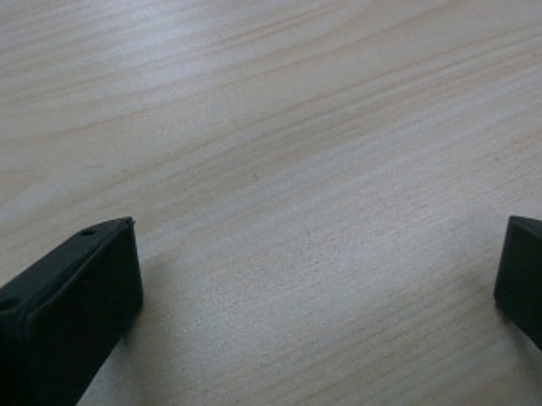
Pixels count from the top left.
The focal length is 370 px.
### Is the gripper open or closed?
The gripper is open.

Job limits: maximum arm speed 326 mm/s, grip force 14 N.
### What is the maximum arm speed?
326 mm/s

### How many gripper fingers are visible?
Two

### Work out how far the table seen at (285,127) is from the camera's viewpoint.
12.8 centimeters.

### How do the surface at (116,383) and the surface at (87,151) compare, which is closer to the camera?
The surface at (116,383).

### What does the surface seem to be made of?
Light wood or wood laminate

